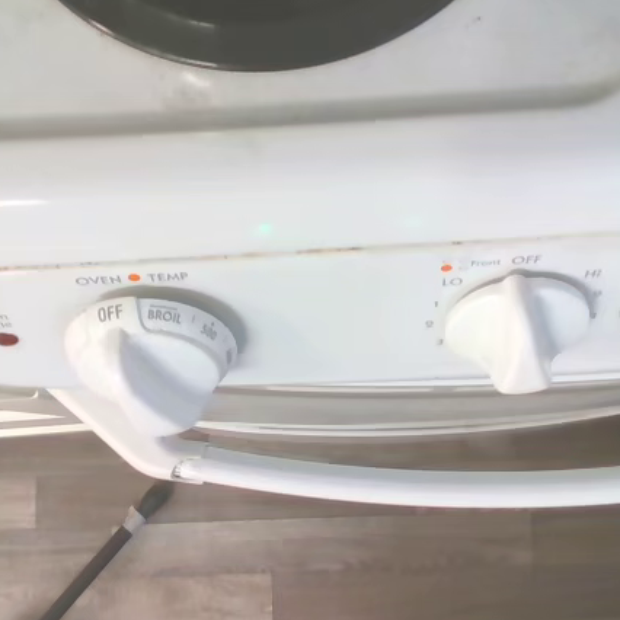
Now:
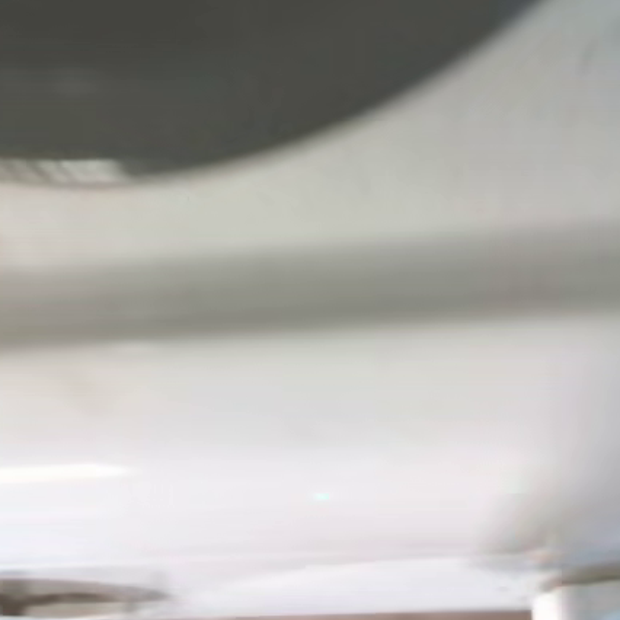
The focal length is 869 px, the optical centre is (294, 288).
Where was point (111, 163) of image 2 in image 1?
[261, 63]
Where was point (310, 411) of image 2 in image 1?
[351, 160]
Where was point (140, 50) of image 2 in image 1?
[278, 14]
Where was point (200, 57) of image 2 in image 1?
[304, 18]
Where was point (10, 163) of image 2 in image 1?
[215, 61]
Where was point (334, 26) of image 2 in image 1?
[363, 9]
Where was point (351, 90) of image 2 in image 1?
[369, 36]
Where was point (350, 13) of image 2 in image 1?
[370, 3]
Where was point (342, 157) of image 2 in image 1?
[364, 64]
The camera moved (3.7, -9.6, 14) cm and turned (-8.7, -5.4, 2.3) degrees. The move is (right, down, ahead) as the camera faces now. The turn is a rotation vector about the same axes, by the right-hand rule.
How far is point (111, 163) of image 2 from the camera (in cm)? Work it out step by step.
In image 1: (261, 63)
Lens distortion: small
With the camera's turn undone = (261, 63) rotated by (8.7, 5.4, -2.3) degrees = (331, -85)
Disparity in y = -85 - 163 = -248 px
Pixels from centre = -85 - 288 = -373 px
Depth = (focal length * move down - pixels from centre * move ahead) / disparity = (869 * (-9.6) - (-373) * 14) / (-248) = (-8342.4 - (-5222)) / (-248) = -3120.4 / (-248) = 12.6 cm
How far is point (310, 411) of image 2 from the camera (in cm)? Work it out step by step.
In image 1: (351, 160)
Lens distortion: small
With the camera's turn undone = (351, 160) rotated by (8.7, 5.4, -2.3) degrees = (429, 15)
Disparity in y = 15 - 411 = -396 px
Pixels from centre = 15 - 288 = -273 px
Depth = (focal length * move down - pixels from centre * move ahead) / disparity = (869 * (-9.6) - (-273) * 14) / (-396) = (-8342.4 - (-3822)) / (-396) = -4520.4 / (-396) = 11.4 cm
